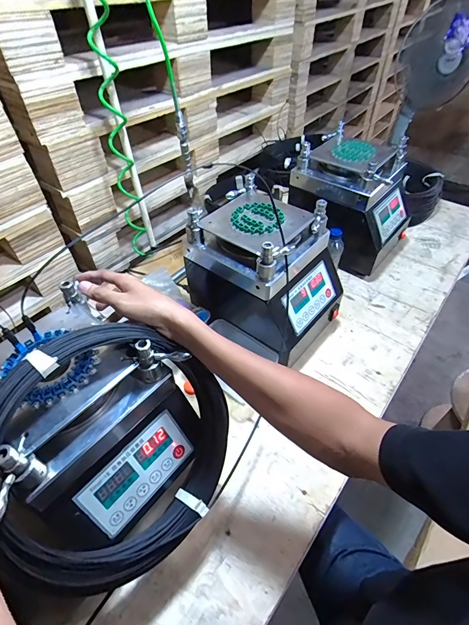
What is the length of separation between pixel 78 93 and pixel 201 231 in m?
0.46

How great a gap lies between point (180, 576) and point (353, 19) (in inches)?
75.94

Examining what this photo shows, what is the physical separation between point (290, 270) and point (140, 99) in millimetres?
675

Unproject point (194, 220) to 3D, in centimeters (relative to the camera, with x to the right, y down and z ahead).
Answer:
(-7.7, -17.7, 64.9)

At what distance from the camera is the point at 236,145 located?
127.4cm

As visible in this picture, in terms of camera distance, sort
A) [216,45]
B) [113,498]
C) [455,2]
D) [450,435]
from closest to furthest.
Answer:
[450,435], [113,498], [216,45], [455,2]

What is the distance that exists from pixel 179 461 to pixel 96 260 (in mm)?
697

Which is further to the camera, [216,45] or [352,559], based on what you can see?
[216,45]

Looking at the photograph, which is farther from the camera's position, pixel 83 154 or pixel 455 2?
pixel 455 2

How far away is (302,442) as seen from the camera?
39.3cm

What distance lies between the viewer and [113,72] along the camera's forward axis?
0.73m

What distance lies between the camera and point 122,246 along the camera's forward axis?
3.621ft

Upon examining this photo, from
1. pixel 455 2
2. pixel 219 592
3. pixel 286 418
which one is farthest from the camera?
pixel 455 2

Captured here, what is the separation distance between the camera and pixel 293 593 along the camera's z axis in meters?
0.87

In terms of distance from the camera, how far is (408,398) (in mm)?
1535

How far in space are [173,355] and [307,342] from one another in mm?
426

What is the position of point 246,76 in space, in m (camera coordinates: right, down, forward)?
(0.041, -0.803, 1.142)

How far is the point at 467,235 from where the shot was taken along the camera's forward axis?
42.32 inches

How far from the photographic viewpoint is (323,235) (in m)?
0.69

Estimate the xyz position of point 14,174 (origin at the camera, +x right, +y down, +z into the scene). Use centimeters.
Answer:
(-49.0, -30.9, 74.9)

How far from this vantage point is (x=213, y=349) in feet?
1.33

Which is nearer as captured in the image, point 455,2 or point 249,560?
point 249,560

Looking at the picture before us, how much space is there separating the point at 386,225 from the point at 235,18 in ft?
2.98
